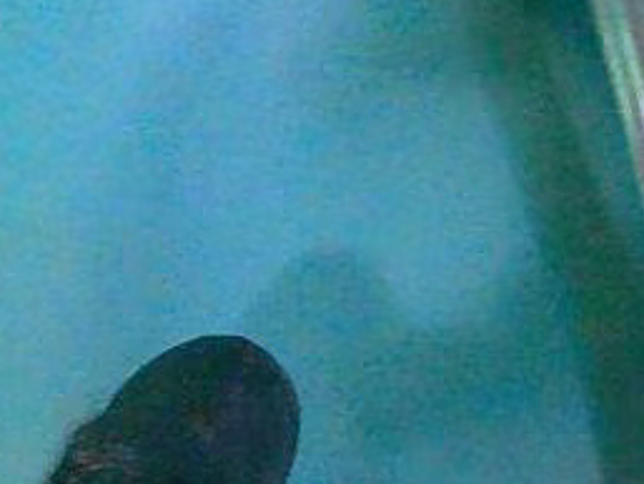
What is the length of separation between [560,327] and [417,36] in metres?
0.044

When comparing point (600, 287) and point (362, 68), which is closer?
point (600, 287)

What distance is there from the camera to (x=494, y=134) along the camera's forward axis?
125mm

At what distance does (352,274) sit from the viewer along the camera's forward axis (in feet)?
0.413

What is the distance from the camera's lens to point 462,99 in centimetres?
12.8

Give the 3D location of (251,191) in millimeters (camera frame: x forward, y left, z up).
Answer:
(133, 9, 6)

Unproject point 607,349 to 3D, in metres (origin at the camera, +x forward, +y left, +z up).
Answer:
(0.109, -0.031, -0.012)

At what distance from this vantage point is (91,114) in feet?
0.450

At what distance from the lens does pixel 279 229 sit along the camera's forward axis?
13.1cm

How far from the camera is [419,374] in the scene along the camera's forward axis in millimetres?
117

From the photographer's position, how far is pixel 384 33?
0.135 m

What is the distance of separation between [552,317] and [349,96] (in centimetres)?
4.0

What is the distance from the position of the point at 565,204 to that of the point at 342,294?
29 mm

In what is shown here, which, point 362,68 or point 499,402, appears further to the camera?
point 362,68

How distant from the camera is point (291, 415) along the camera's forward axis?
3.83 inches

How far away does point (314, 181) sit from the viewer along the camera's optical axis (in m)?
0.132

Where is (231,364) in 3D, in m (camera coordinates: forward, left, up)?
(0.095, 0.008, -0.011)

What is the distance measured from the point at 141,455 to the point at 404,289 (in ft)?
0.170

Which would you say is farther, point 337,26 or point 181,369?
point 337,26

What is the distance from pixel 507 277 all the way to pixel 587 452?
0.023 meters
